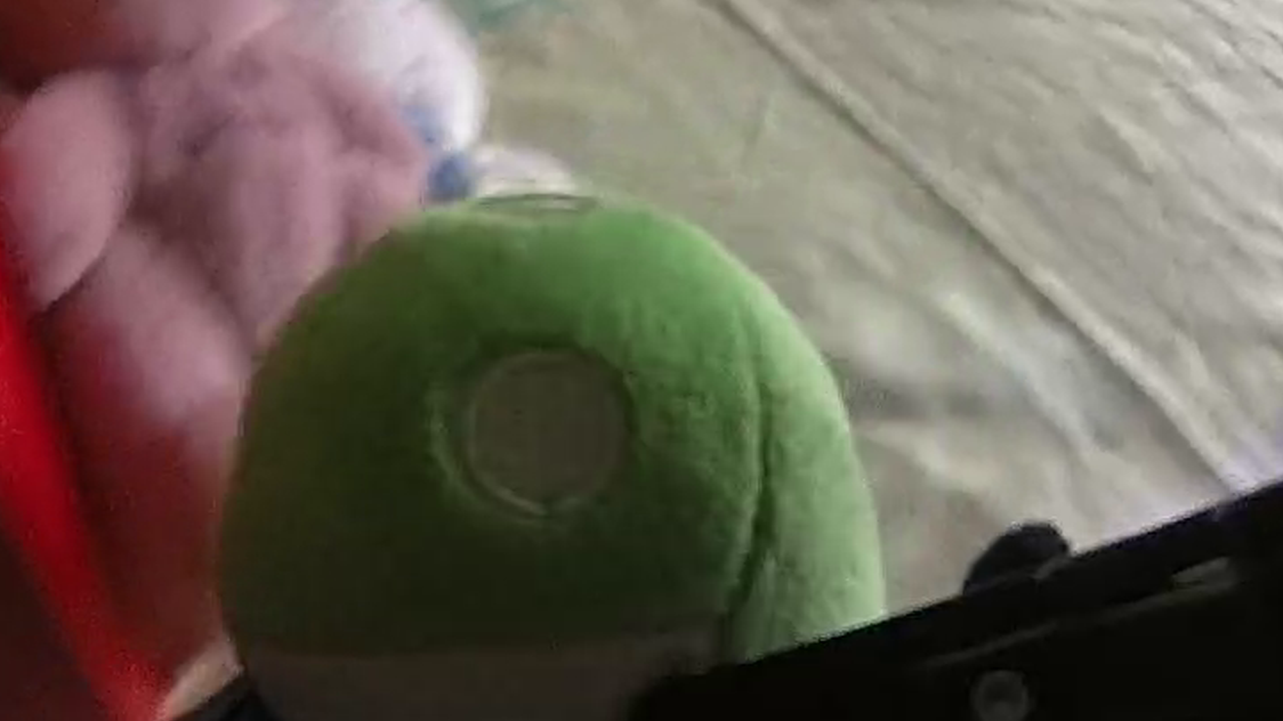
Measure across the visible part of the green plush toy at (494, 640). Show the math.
Actual size ≈ 6.2 cm
Opposite edges: (243, 663), (882, 605)
Apparent size = √((882 - 243)² + (663 - 605)²) = 642 px
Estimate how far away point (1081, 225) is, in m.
0.358
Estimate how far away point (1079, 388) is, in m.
0.319
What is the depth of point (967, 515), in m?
0.292
